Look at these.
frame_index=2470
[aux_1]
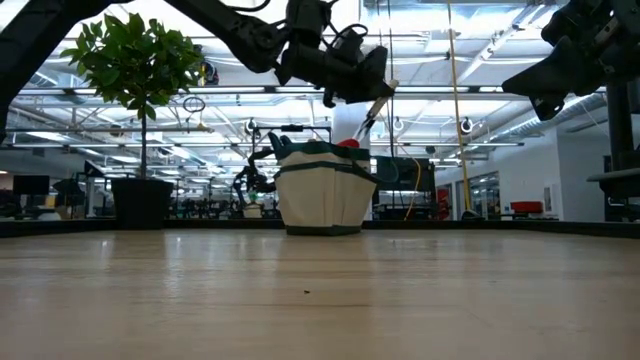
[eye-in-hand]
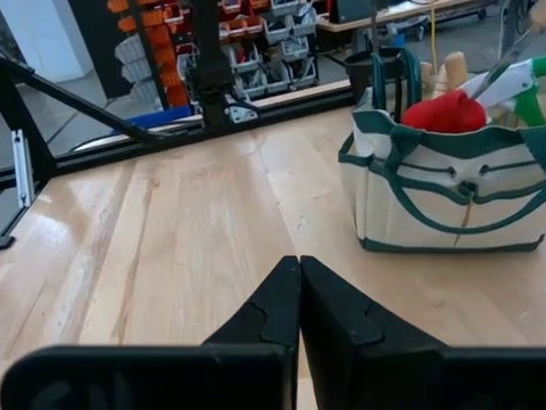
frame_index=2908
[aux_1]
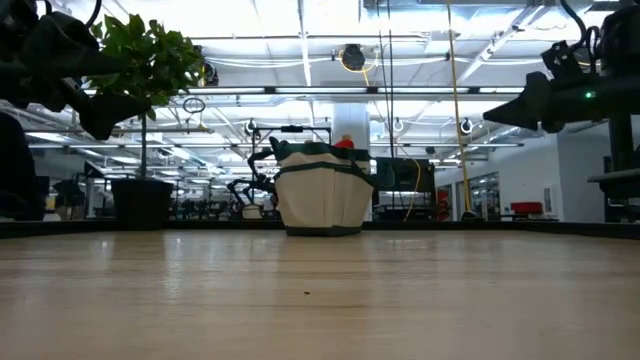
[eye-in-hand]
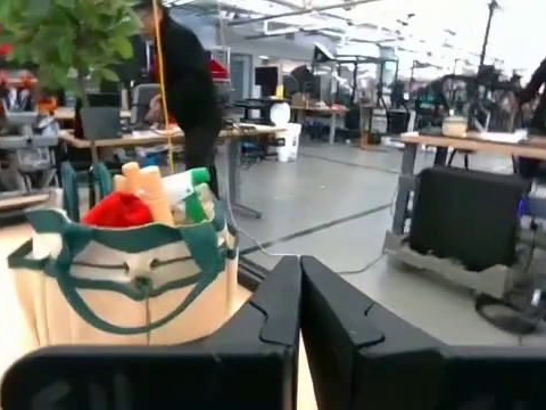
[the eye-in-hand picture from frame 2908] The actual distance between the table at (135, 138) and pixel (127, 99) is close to one hundred five centimetres.
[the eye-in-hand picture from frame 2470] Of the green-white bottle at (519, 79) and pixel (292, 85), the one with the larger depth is pixel (292, 85).
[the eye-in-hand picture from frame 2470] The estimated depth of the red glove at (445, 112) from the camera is twenty-nine centimetres.
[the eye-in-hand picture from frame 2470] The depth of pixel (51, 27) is four hundred thirty-six centimetres.
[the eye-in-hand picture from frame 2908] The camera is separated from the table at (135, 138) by two hundred thirty-five centimetres.
